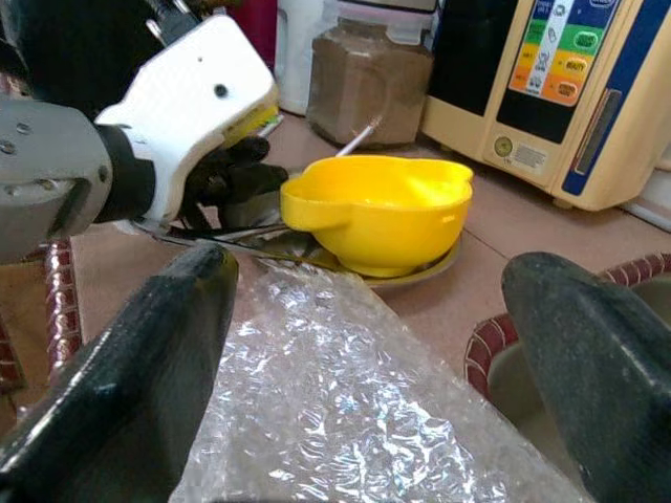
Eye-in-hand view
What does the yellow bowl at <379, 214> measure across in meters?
approximately 0.108m
